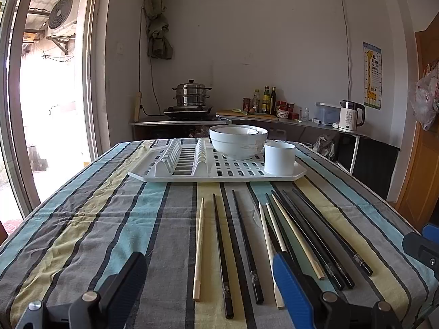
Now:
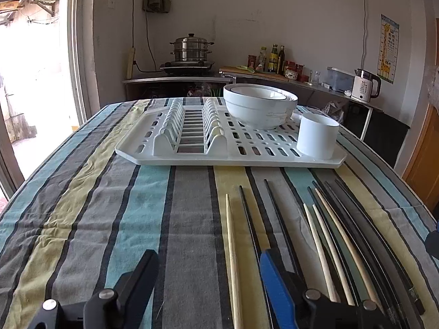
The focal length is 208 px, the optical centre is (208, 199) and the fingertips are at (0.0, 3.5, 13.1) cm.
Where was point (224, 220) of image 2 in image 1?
[198, 211]
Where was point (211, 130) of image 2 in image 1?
[197, 160]
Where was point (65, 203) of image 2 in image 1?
[90, 203]
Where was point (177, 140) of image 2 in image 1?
[173, 167]
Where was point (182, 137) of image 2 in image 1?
[177, 165]
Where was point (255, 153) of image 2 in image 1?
[229, 174]
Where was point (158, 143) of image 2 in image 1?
[158, 168]
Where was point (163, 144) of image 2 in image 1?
[162, 169]
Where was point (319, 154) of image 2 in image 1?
[280, 172]
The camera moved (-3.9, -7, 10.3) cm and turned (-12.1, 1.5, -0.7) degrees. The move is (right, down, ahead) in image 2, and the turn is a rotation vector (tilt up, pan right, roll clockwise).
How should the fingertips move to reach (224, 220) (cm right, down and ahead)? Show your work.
Match in image 1: (198, 211)
Lens distortion: small
With the camera's turn undone = (198, 211) rotated by (12.1, -1.5, 0.7) degrees = (193, 167)
Shift in y = 167 - 220 = -53 px
Pixels from centre = 167 - 199 = -32 px
Depth = (focal length * move down - pixels from centre * move ahead) / shift = (208 * (-7) - (-32) * 10.3) / (-53) = (-1456 - (-329.6)) / (-53) = -1126.4 / (-53) = 21.3 cm
Right of the camera = (x - centre x) * depth / focal length = (224 - 208) * 21.3 / 208 = 1.6 cm
Down from the camera = (y - centre y) * depth / focal length = (220 - 199) * 21.3 / 208 = 2.2 cm
From the fingertips = (right, down, depth) - fingertips = (1.6, 2.2, 21.3) - (0.0, 3.5, 13.1) = (1.6, -1.3, 8.2) cm
Would the fingertips close on that exact spot? no
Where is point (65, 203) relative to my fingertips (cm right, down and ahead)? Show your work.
Match in image 1: (90, 203)
Lens distortion: large, but it mostly cancels out here
With the camera's turn undone = (90, 203) rotated by (12.1, -1.5, 0.7) degrees = (81, 157)
Shift in y = 157 - 203 = -46 px
Pixels from centre = 157 - 199 = -42 px
Depth = (focal length * move down - pixels from centre * move ahead) / shift = (208 * (-7) - (-42) * 10.3) / (-46) = (-1456 - (-432.6)) / (-46) = -1023.4 / (-46) = 22.2 cm
Right of the camera: about -18.4 cm
Down from the camera: about 0.5 cm
From the fingertips = (right, down, depth) - fingertips = (-18.4, 0.5, 22.2) - (0.0, 3.5, 13.1) = (-18.4, -3.0, 9.1) cm
Would the fingertips close on that exact spot? no
